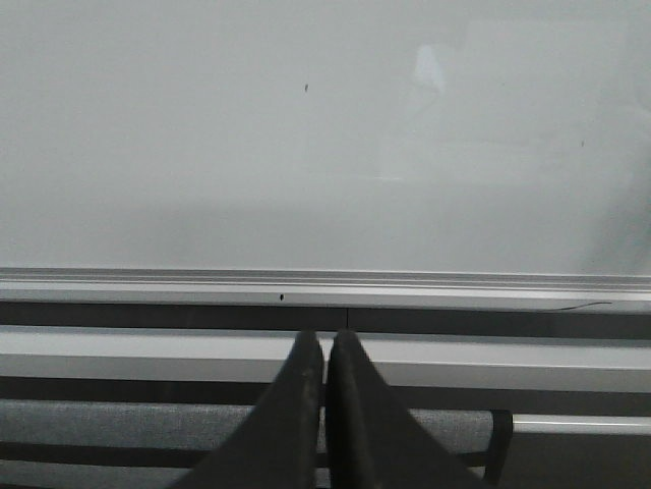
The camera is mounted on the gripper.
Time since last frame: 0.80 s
### From this vantage point, how far off is pixel column 206, row 301? Measure in inches.
approx. 9.0 inches

### Pixel column 145, row 219 vs pixel column 144, row 20: how much deeper into the scene is the first? Measure in inches.
approx. 1.8 inches

### From the camera, how far is the grey padded bar at column 123, row 422? Measure in inches.
approx. 10.2 inches

### Tell me if pixel column 83, row 414 is farther away than pixel column 355, row 99. Return a boolean.
true

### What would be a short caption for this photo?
Gripper facing a pale panel and rails

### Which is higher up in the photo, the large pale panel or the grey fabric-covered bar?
The large pale panel

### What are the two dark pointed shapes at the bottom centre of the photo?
The gripper's fingers

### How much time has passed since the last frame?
0.80 s

